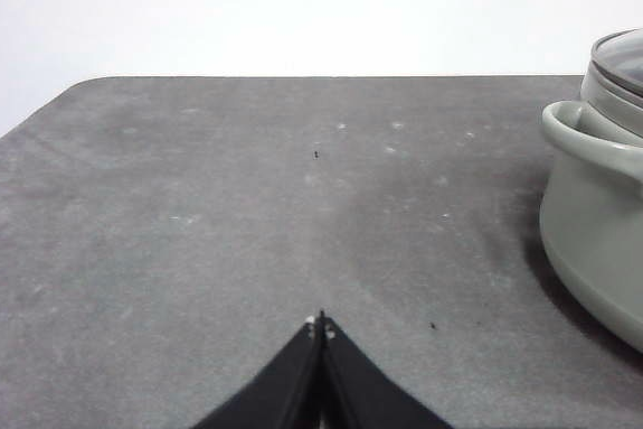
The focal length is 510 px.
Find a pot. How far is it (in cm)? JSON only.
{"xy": [606, 198], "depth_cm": 25.9}
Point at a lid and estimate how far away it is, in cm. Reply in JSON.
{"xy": [633, 57], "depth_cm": 31.5}
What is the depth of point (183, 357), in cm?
28.5
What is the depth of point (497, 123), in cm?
59.2
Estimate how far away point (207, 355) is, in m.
0.286
